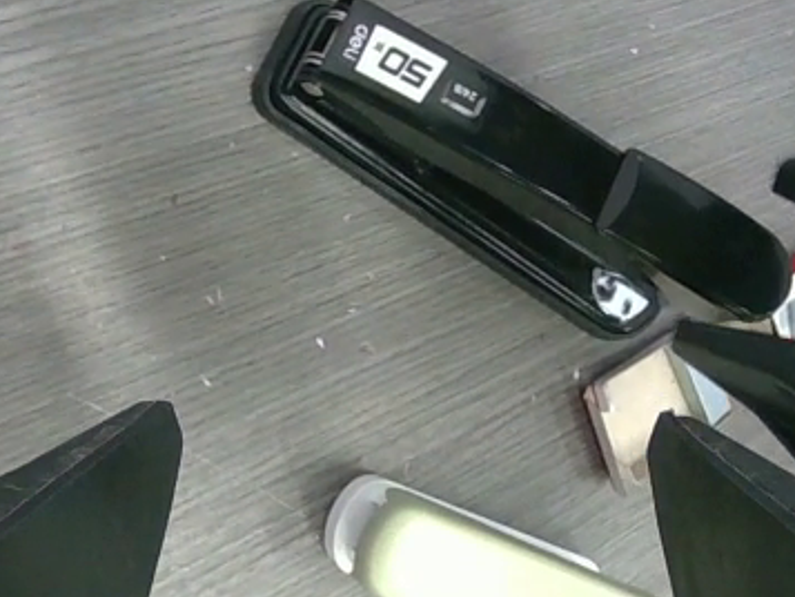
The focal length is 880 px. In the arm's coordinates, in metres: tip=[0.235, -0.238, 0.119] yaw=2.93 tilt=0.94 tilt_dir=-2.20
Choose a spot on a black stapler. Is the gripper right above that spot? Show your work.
Black stapler: at (491, 188)
Spot straight below the gripper: (227, 364)
Error right in the image ≈ 0.059 m
Error up in the image ≈ 0.049 m
Image right, in the arm's axes = (cos(yaw), sin(yaw)) = (cos(2.93), sin(2.93)) = (-0.978, 0.210)
Image up, in the arm's axes = (-sin(yaw), cos(yaw)) = (-0.210, -0.978)
Move = error right * image right + error up * image up = 0.059 * (-0.978, 0.210) + 0.049 * (-0.210, -0.978) = (-0.068, -0.036) m
Goal = tip + move = (0.235, -0.238) + (-0.068, -0.036) = (0.167, -0.274) m
Distance to move = sqrt((-0.068)^2 + (-0.036)^2) = 0.077 m
Lined up (within 0.02 m)? 0.077 >= 0.02, so no
